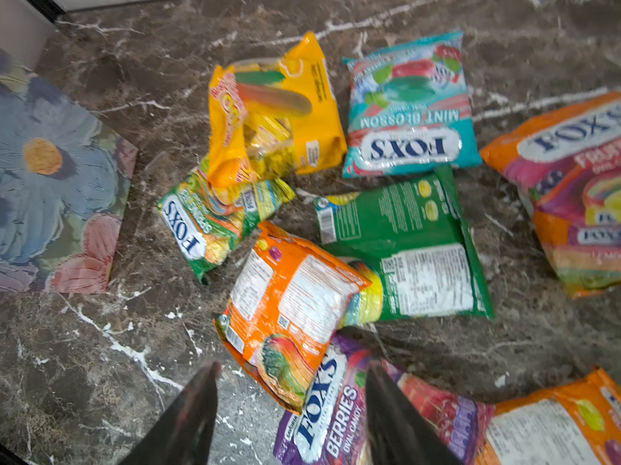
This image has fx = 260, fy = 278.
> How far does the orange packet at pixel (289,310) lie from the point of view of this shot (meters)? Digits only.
0.247
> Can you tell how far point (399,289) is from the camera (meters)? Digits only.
0.249
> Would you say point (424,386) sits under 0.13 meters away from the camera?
No
